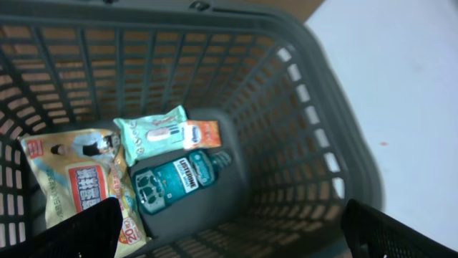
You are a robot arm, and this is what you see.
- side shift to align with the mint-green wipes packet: Left 134 mm.
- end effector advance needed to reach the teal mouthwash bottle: 245 mm.
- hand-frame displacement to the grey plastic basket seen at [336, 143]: Right 138 mm, down 78 mm, forward 194 mm.
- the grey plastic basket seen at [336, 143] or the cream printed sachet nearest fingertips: The grey plastic basket.
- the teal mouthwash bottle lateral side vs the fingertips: Left.
